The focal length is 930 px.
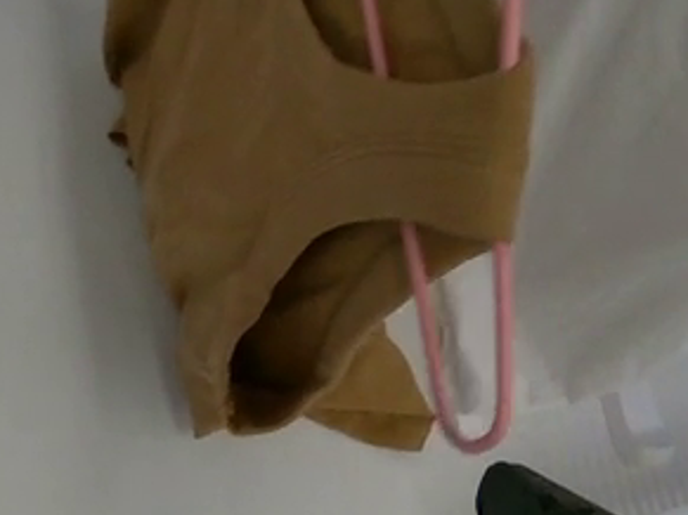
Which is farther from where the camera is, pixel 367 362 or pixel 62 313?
pixel 367 362

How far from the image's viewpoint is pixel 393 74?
29.6 cm

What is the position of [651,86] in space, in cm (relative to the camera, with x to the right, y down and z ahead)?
(16.0, -8.8, 52.1)

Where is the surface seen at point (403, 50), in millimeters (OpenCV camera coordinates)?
(17, -62, 293)

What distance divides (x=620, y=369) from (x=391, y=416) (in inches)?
5.45

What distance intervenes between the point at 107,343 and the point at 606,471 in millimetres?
350

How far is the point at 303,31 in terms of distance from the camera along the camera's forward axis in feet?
1.056

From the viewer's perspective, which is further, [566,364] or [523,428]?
[523,428]

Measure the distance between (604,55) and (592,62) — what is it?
0.39 inches

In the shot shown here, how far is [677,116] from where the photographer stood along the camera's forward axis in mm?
505

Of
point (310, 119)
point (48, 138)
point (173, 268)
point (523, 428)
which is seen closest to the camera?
point (310, 119)

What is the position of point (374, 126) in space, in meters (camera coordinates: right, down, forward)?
(0.008, -0.038, 0.280)

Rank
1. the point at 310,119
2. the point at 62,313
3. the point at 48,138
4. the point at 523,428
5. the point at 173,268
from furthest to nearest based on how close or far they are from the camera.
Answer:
the point at 523,428, the point at 48,138, the point at 62,313, the point at 173,268, the point at 310,119

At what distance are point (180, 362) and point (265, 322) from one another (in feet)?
0.477

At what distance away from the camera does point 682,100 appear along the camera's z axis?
1.653ft

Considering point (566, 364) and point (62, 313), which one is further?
point (566, 364)

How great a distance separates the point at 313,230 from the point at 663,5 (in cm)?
28.8

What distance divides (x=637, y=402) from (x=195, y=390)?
1.060 ft

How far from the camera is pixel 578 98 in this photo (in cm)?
56.9

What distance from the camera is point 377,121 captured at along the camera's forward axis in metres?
0.279

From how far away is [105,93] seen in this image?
596mm

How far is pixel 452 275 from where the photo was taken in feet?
2.038

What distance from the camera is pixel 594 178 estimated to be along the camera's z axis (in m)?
0.556
